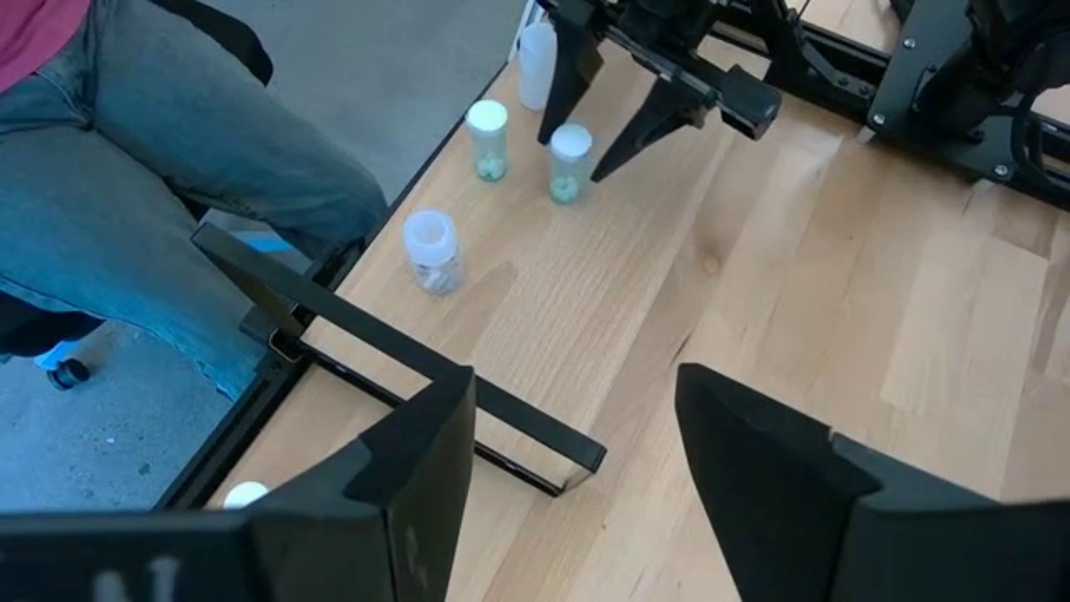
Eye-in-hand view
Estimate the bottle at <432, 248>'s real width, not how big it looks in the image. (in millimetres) 29 mm
